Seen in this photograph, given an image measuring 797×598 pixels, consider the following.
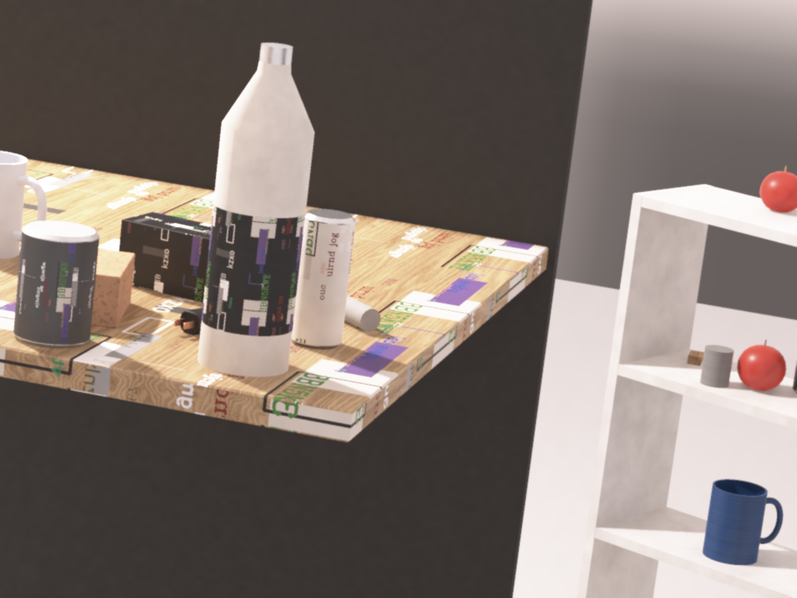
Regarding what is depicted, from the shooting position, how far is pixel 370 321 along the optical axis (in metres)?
2.690

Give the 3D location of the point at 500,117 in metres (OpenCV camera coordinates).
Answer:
(0.126, -0.225, 3.213)

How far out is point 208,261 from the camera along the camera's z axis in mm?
2474

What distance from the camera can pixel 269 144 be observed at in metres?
2.417

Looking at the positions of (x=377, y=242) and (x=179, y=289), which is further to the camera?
(x=377, y=242)

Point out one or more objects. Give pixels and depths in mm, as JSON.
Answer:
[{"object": "bottle", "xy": [258, 224], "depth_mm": 2434}, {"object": "mug", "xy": [15, 202], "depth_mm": 2815}]

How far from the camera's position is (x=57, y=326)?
8.125 feet

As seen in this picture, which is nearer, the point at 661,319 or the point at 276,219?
the point at 276,219

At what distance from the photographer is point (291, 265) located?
2.463 m

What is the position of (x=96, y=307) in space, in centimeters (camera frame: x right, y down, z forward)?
(-30.0, 0.9, 258.2)

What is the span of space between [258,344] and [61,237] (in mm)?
212

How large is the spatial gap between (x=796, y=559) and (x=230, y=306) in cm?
180.7

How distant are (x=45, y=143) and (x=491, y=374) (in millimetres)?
655

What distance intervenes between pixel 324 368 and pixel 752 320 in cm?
453.0

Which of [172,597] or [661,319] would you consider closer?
[172,597]

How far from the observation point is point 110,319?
258.4 cm

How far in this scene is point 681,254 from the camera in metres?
4.082

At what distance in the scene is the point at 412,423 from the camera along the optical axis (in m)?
3.320
